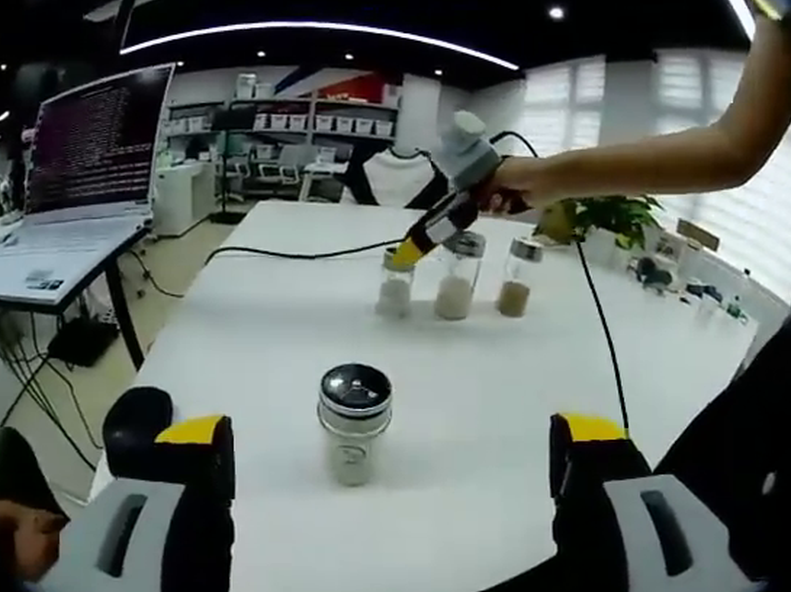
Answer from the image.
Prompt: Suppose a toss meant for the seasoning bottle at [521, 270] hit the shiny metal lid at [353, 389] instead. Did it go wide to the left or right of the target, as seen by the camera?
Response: left

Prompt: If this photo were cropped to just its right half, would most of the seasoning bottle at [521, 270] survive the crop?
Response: yes

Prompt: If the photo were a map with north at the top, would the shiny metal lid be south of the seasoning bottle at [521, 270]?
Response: yes

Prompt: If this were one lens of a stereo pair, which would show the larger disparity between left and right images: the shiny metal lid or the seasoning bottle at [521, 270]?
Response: the shiny metal lid

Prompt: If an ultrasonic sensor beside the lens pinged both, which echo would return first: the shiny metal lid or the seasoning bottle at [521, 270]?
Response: the shiny metal lid

